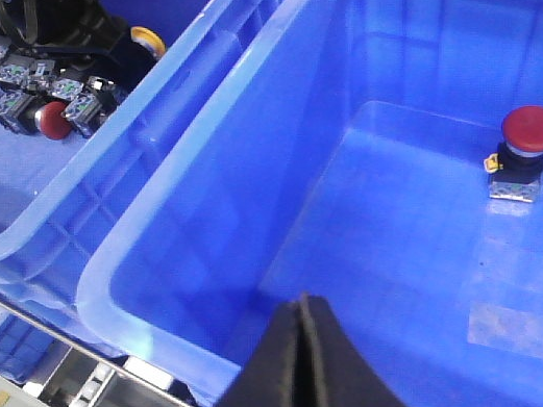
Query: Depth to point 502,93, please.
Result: About 15.3 inches
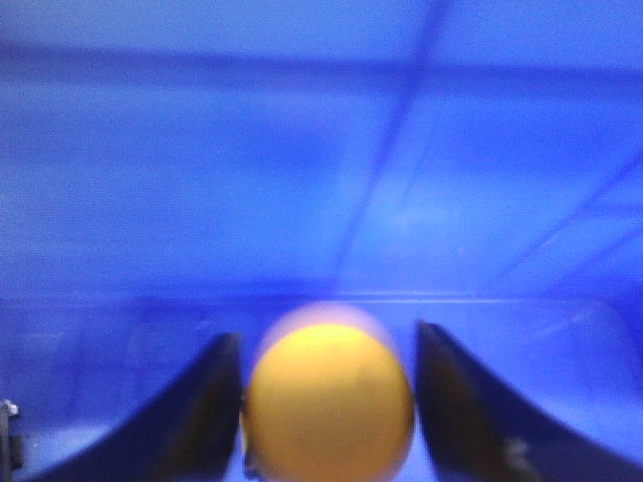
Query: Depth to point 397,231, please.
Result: About 5.5 inches
